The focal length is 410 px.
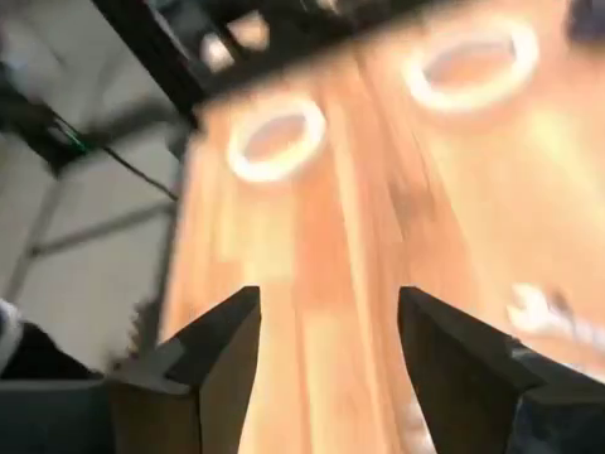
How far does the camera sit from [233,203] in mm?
432

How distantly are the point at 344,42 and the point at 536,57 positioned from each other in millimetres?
222

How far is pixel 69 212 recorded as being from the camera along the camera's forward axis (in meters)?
2.315

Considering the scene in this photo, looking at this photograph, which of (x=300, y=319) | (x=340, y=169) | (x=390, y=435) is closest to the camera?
(x=390, y=435)

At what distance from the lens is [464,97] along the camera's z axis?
37.3 centimetres

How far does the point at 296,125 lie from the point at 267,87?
4.42 inches

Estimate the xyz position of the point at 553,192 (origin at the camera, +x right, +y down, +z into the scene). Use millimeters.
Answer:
(180, -25, 295)

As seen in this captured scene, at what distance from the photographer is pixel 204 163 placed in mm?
497

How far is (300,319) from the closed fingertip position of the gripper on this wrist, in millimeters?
218

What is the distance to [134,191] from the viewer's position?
2158mm

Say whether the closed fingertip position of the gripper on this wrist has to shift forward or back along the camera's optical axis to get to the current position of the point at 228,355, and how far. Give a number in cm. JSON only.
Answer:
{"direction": "back", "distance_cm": 4.0}

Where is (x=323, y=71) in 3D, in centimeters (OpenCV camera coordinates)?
(2.5, -19.2, 50.2)

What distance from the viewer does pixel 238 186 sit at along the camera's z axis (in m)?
0.445

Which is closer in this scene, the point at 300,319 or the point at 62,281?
the point at 300,319

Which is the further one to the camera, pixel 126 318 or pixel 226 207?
pixel 126 318

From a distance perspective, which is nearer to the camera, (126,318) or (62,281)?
(126,318)

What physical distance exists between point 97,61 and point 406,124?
3.868m

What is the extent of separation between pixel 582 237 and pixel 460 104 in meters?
0.160

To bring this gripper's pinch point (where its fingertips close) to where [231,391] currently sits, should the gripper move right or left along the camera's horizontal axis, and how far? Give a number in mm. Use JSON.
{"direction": "left", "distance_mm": 20}

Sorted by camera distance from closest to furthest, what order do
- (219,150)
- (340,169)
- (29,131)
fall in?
1. (340,169)
2. (219,150)
3. (29,131)

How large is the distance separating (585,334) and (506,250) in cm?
7.0

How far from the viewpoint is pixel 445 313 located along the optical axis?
87 millimetres

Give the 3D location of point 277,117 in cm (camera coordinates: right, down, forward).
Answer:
(-2.8, -12.5, 46.5)

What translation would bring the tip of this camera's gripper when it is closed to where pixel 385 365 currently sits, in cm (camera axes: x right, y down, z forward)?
(4.8, 7.4, 16.6)

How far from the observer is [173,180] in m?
0.505

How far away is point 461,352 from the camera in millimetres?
73

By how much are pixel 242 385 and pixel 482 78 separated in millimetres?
391
